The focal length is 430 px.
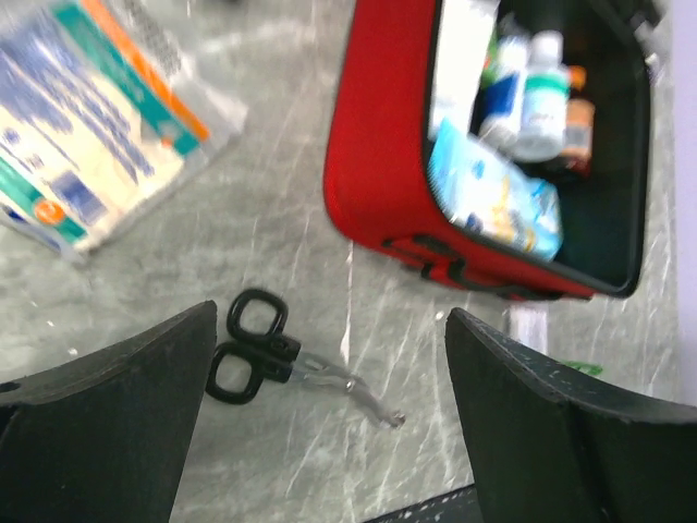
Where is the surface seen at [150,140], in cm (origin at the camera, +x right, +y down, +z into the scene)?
(-9.5, -6.0, 20.4)

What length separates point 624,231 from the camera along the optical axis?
34.3 centimetres

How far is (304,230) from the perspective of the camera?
0.844 feet

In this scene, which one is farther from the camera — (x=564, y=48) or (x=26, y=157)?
(x=564, y=48)

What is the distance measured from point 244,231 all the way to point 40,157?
9.6 centimetres

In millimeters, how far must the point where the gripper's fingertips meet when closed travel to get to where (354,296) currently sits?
128

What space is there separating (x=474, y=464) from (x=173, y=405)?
0.271 ft

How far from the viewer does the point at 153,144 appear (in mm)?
205

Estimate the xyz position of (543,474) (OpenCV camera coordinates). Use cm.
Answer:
(3.5, 3.7, 7.5)

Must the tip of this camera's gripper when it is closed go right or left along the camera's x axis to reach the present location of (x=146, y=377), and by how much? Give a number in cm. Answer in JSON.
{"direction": "left", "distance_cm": 4.0}

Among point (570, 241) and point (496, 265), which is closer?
point (496, 265)

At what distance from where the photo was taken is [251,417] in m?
0.233

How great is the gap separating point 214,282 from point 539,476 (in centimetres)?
18.3

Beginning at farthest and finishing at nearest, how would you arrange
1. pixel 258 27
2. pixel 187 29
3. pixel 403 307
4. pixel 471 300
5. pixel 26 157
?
1. pixel 471 300
2. pixel 403 307
3. pixel 258 27
4. pixel 187 29
5. pixel 26 157

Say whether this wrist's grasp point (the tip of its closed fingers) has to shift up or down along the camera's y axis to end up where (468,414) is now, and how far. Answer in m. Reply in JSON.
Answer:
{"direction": "down", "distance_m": 0.025}

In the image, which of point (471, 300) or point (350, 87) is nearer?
point (350, 87)

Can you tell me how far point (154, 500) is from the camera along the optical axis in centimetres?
10.2

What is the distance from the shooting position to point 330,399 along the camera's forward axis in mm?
263

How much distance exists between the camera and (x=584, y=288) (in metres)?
0.286

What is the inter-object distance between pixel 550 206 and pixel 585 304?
15.0 cm

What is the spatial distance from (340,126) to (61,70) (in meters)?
0.141

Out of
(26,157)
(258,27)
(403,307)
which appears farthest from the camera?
(403,307)

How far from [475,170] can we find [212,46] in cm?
19.7

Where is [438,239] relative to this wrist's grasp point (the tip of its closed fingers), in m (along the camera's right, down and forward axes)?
(0.054, -0.031, 0.077)

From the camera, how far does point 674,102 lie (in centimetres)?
64.7

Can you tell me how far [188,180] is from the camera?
0.716 ft

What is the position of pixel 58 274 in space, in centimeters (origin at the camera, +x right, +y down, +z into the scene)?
(-12.6, 0.4, 18.5)
